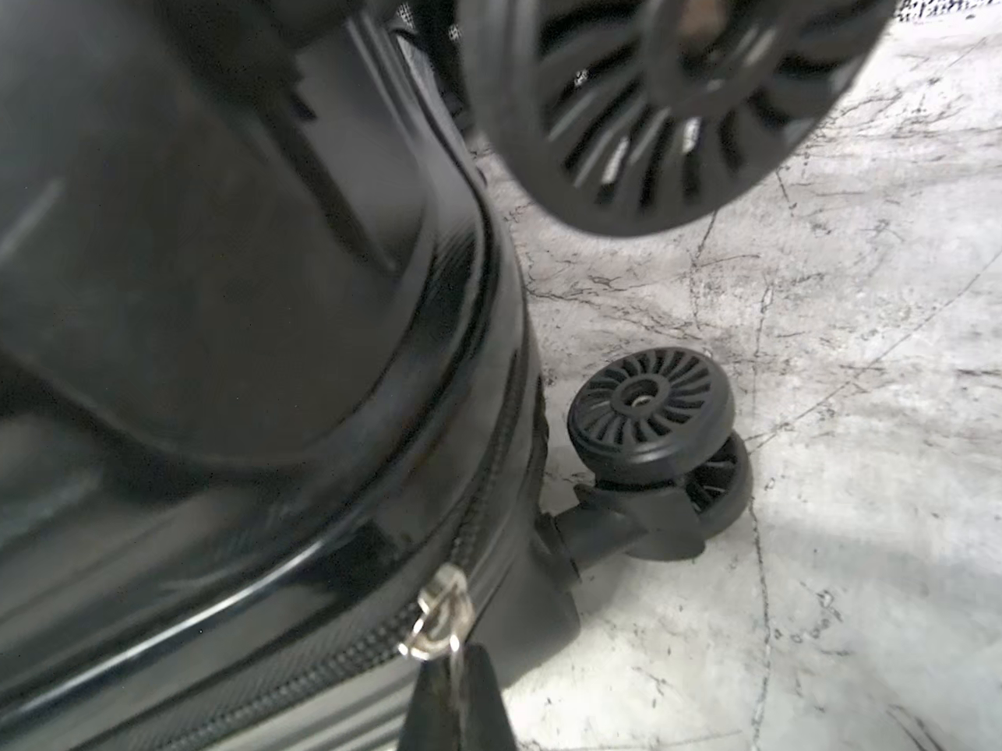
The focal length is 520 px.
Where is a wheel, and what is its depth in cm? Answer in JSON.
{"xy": [650, 418], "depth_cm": 15.3}
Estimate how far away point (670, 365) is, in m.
0.166
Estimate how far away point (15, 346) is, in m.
0.053
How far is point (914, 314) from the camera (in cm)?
19.5
